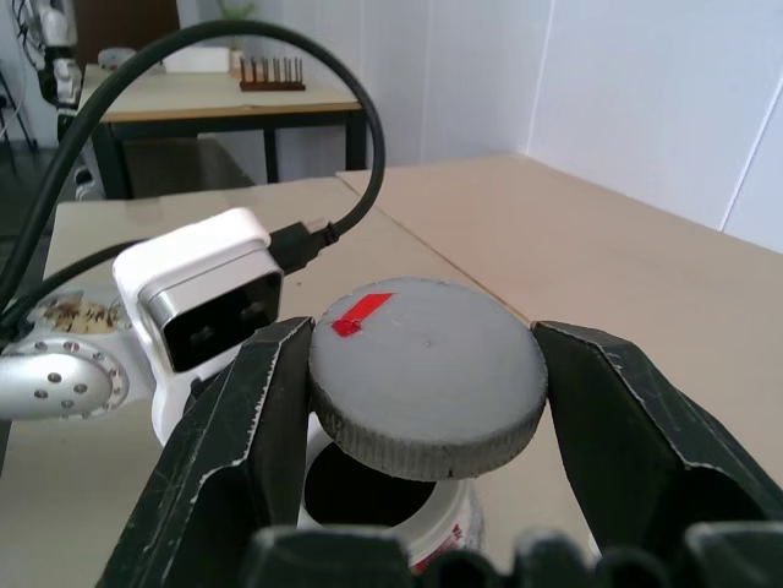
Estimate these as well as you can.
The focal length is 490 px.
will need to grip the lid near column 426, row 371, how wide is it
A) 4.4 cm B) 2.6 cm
A
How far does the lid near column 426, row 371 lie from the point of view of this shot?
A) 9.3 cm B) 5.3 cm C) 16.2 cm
A
